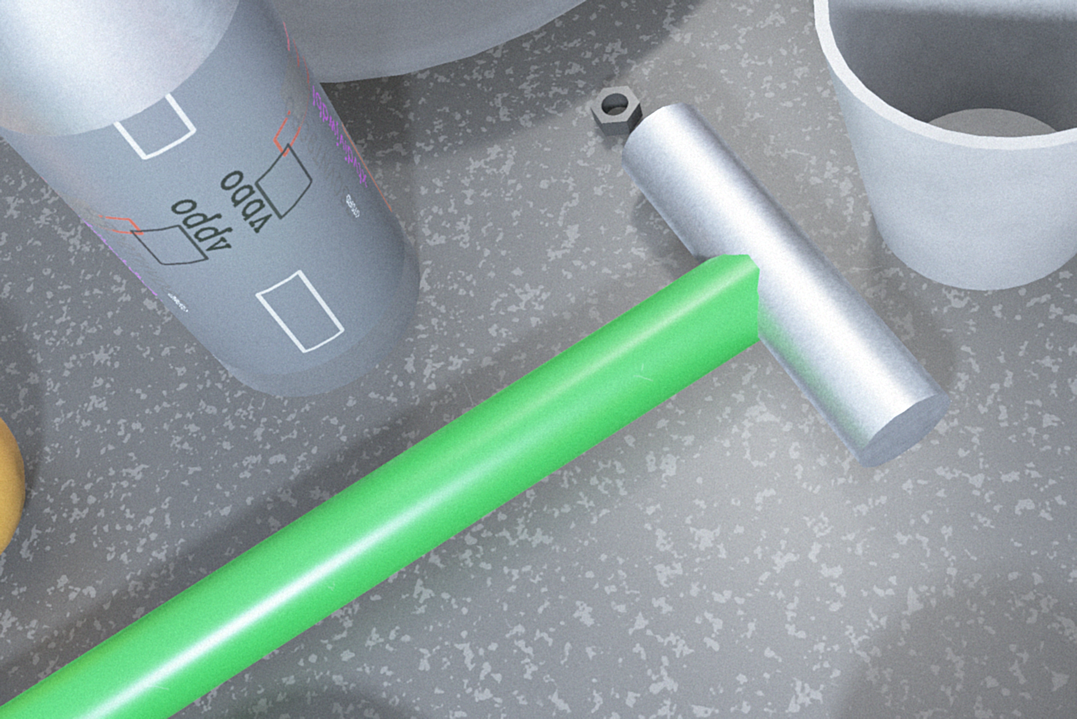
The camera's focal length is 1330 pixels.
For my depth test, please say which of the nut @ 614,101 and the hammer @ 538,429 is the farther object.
The nut.
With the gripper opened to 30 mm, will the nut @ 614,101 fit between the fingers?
Yep.
